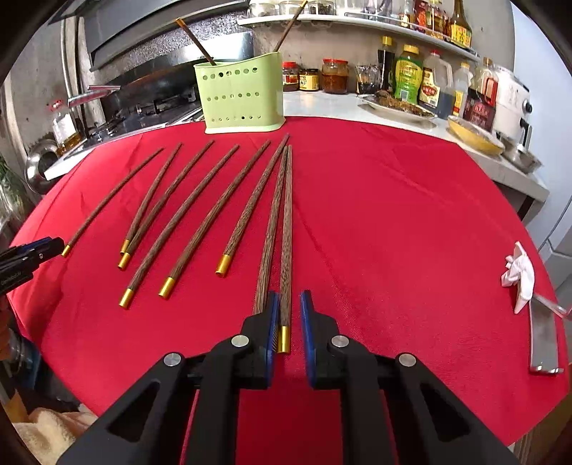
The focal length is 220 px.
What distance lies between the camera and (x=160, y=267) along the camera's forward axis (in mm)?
152

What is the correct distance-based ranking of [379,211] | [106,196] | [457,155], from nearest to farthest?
[379,211], [106,196], [457,155]

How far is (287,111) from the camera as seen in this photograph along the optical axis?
427mm

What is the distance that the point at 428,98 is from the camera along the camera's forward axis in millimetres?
523

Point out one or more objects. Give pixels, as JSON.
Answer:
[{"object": "white cloth", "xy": [520, 277]}, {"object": "yellow dish", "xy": [474, 136]}]

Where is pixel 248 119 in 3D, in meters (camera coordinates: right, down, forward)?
(-0.066, -0.206, 0.317)

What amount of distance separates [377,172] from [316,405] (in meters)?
0.24

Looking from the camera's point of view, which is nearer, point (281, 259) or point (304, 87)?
point (281, 259)

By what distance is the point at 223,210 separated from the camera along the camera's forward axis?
19.4 cm

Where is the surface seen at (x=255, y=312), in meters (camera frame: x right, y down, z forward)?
(-0.020, 0.041, 0.126)

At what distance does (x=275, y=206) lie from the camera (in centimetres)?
18.9

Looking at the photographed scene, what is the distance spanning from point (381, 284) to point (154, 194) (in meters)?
0.25

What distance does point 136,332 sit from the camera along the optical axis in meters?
0.12

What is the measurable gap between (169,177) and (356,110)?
450mm

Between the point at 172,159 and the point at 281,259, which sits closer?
the point at 281,259

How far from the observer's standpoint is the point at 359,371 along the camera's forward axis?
0.06 meters

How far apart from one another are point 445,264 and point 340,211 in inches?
4.06

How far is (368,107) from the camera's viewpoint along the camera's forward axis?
0.49 m
